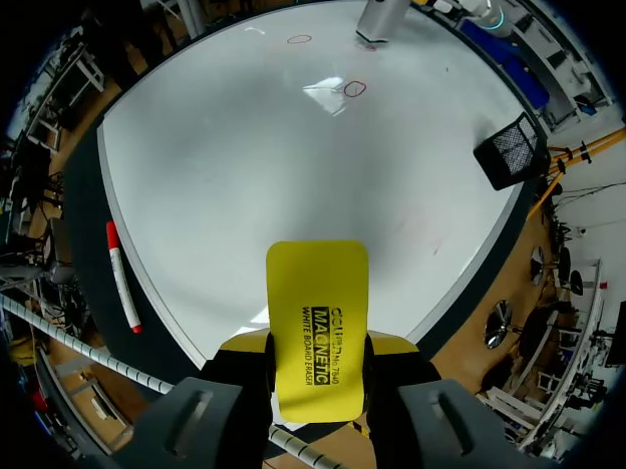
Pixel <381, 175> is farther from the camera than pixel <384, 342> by 123 mm.
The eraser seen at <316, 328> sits 88 mm from the camera.
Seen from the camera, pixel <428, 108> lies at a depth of 228 mm.
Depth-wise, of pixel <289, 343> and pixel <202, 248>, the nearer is pixel <289, 343>.
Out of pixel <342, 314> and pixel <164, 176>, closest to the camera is pixel <342, 314>.
